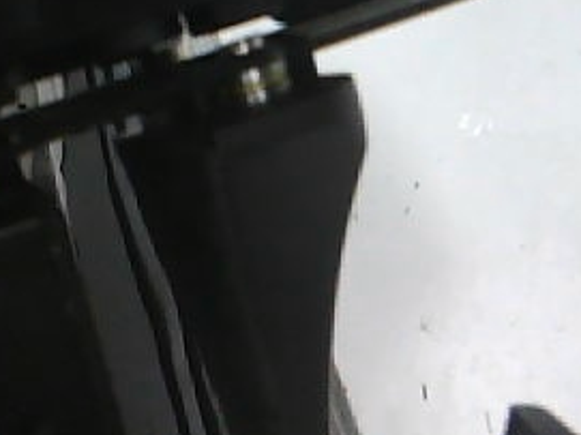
Less than 0.12 m from the camera: is that where the spot at pixel (x=419, y=176) is? Return a boolean. -> False
If I drew a straight line from the spot at pixel (x=359, y=316) to the spot at pixel (x=419, y=176), how long would it be? No need to be exact. -> About 0.04 m.
closer one? the spot at pixel (x=28, y=421) / the spot at pixel (x=562, y=129) -> The spot at pixel (x=28, y=421).
Of the two, the spot at pixel (x=50, y=26) and the spot at pixel (x=359, y=316), which one is farther back? -> The spot at pixel (x=359, y=316).
Give me the range from the camera to the spot at pixel (x=539, y=290). No need to be exact. -> About 0.27 m.
Give me the depth of the spot at pixel (x=412, y=288). No need to be exact. -> About 0.29 m.
Give the 3D distance separating the spot at pixel (x=562, y=129) and the spot at pixel (x=28, y=421). No need to be exact. -> About 0.20 m.
